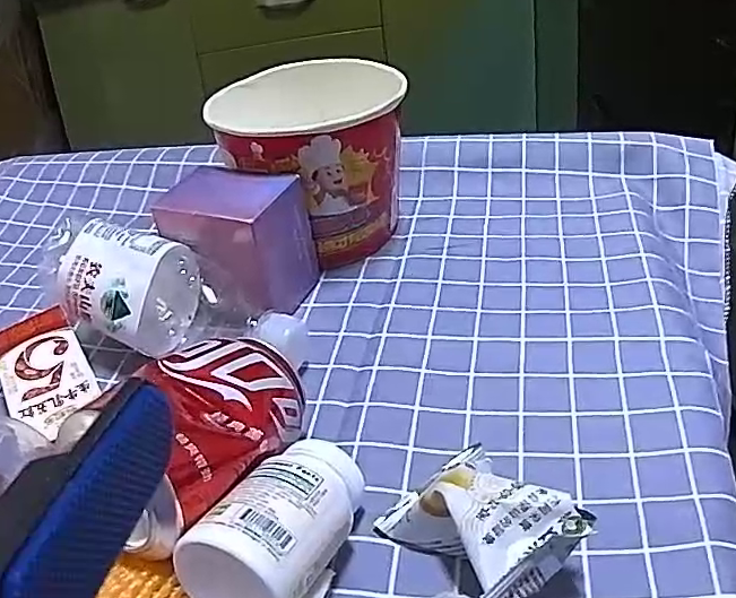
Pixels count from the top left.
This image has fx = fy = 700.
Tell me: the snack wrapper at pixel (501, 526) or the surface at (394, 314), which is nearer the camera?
the snack wrapper at pixel (501, 526)

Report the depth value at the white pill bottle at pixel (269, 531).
0.236 m

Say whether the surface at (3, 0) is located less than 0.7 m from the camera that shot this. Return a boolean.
false

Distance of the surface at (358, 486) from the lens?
0.284 m

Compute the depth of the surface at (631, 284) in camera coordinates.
0.404 m

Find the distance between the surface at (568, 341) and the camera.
0.373 m

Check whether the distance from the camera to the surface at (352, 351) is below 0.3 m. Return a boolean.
false

